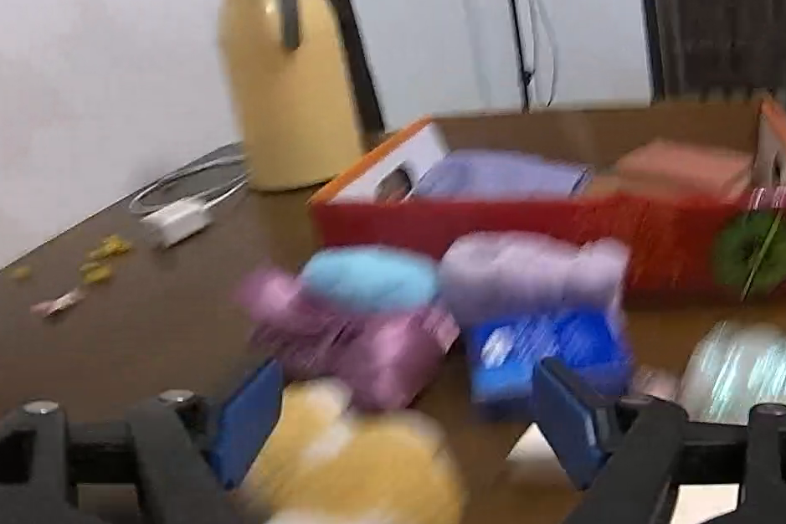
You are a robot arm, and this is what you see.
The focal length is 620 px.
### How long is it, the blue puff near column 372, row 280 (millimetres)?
About 78 millimetres.

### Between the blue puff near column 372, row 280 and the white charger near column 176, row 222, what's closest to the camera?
The blue puff.

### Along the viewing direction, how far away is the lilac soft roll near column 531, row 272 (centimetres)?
About 31.8 centimetres.

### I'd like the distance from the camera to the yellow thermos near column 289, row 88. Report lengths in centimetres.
About 65.4 centimetres.

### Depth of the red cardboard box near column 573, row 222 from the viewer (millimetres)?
About 350 millimetres.

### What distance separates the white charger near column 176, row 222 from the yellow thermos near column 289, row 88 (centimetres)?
About 18.8 centimetres.

